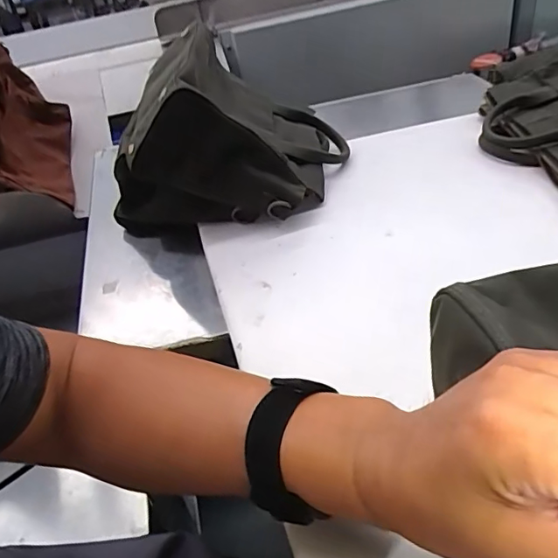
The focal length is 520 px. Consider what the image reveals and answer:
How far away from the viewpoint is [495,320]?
274 millimetres

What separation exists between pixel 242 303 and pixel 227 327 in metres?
0.028

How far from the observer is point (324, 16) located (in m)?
1.127

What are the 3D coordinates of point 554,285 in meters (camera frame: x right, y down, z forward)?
(0.162, 0.004, 0.305)

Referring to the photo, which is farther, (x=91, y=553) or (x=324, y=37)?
(x=324, y=37)

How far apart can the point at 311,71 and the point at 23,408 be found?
3.521 feet

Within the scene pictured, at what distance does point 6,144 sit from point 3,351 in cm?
70.1

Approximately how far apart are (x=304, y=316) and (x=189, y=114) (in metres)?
0.236

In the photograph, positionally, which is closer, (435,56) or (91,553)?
(91,553)

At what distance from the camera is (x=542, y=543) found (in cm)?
17.8

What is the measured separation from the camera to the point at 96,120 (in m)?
1.035

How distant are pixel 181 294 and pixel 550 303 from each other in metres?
0.367

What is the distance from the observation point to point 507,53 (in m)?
1.087

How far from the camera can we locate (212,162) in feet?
1.815

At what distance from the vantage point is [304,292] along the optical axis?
0.499 meters

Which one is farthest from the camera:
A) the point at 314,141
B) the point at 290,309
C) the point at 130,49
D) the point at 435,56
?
the point at 435,56

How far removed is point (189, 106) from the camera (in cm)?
51.8

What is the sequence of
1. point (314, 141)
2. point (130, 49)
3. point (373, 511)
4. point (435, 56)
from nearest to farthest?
point (373, 511)
point (314, 141)
point (130, 49)
point (435, 56)

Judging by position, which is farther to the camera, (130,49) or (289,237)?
(130,49)

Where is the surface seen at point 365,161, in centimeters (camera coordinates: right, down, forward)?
(11.3, -15.4, 67.7)

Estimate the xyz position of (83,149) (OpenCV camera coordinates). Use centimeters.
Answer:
(-38.7, -25.6, 102.7)

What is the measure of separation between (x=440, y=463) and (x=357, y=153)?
1.867 ft

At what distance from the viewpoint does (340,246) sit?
1.784ft
